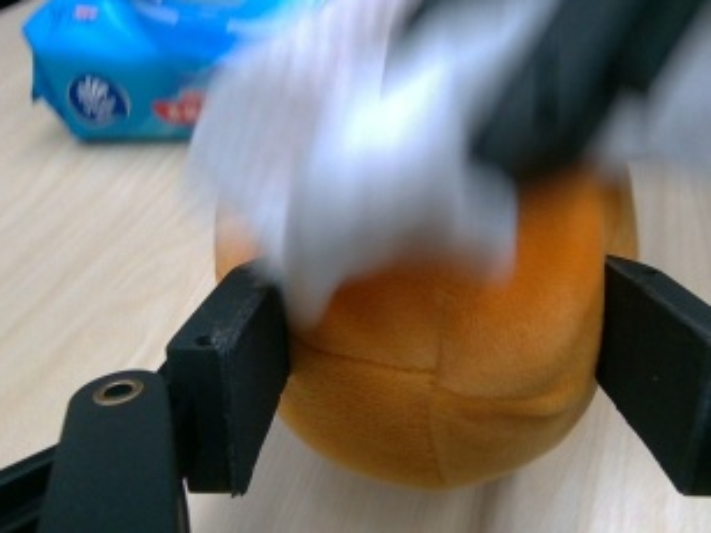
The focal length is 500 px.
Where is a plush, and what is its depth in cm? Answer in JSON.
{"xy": [441, 385], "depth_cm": 8.0}
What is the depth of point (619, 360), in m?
0.090
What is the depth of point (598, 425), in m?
0.171
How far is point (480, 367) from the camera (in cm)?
8.0
